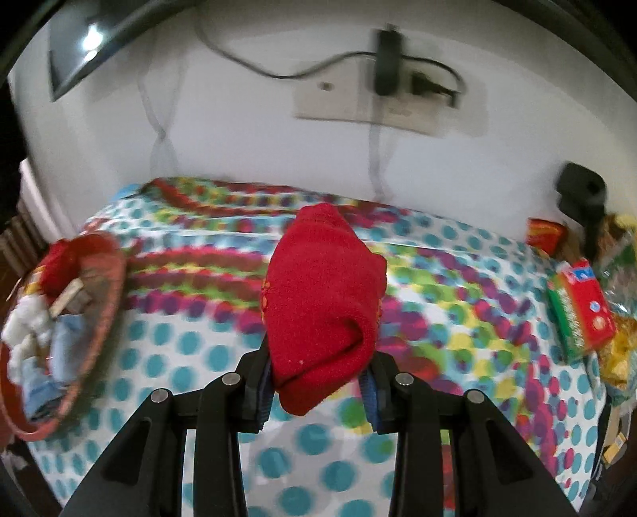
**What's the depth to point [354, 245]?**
112 millimeters

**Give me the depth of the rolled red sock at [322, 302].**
81 millimeters

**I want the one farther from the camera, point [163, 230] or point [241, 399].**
point [163, 230]

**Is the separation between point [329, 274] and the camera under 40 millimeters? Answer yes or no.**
no

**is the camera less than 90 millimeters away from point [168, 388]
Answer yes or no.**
no

